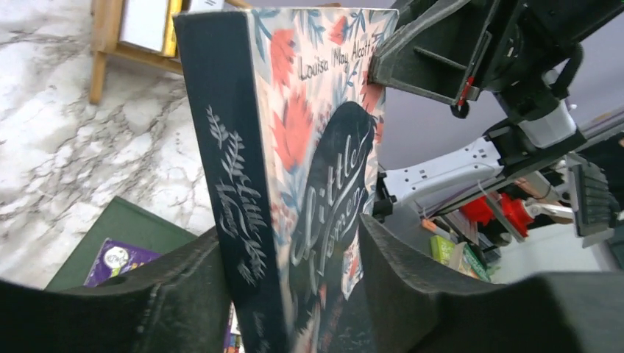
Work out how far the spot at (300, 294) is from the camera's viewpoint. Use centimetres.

12.8 centimetres

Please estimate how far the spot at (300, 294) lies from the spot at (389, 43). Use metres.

0.140 metres

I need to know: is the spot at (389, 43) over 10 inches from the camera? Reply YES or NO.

NO

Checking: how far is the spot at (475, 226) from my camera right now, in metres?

1.124 metres

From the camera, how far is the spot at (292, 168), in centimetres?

10.7 centimetres

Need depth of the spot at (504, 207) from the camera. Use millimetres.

1330 millimetres

